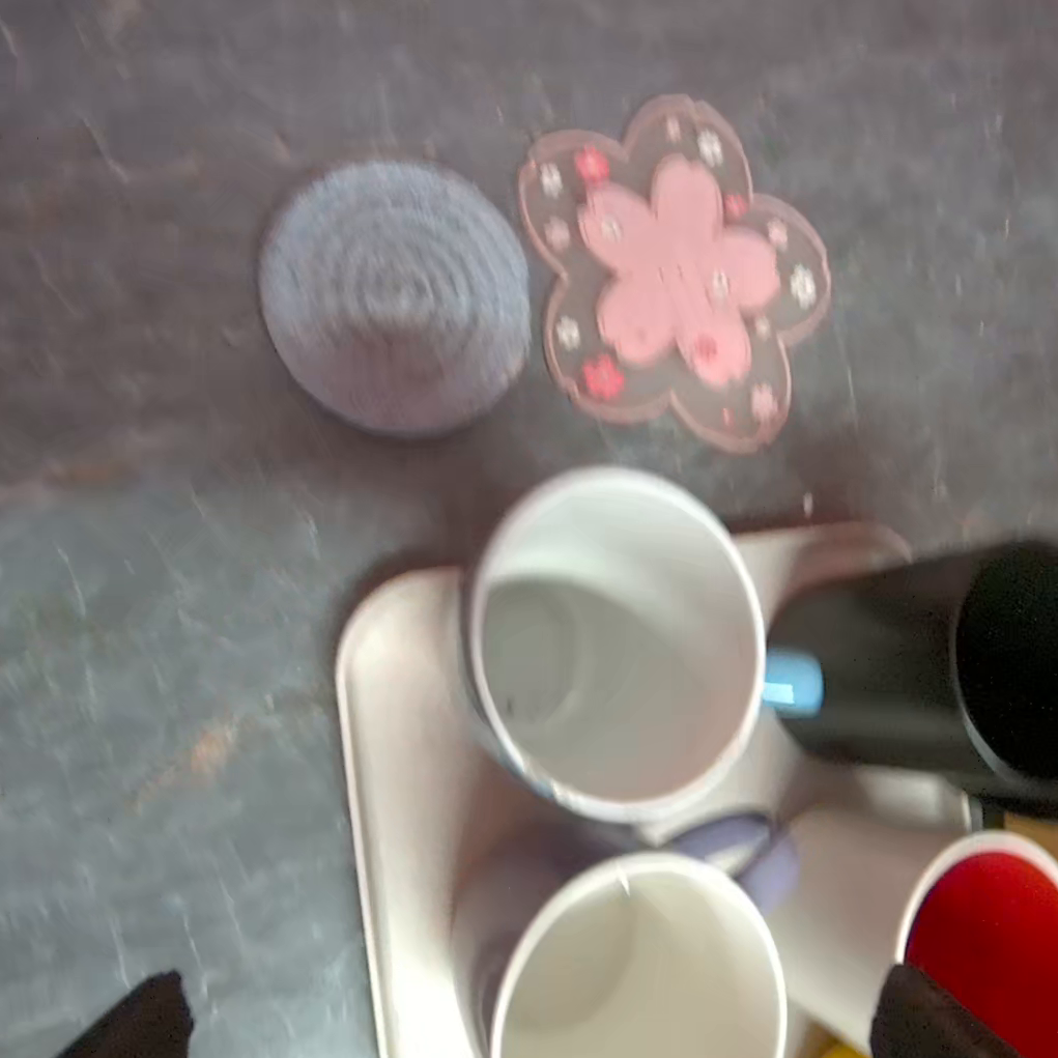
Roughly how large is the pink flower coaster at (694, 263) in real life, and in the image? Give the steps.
Real size ≈ 15.2 cm
Edges: (652, 100), (708, 442)
Size in the image = √((708 − 652)² + (442 − 100)²) = 347 px
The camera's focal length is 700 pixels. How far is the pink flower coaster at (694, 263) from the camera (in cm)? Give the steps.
Depth = focal length × real size ÷ size in the image = 700 × 15.2 ÷ 347 = 30.7 cm
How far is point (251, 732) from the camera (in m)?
0.249
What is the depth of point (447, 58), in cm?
29.8
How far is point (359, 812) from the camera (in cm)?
25.4
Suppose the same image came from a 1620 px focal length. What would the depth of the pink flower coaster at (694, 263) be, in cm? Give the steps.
Depth = focal length × real size ÷ size in the image = 1620 × 15.2 ÷ 347 = 71.0 cm
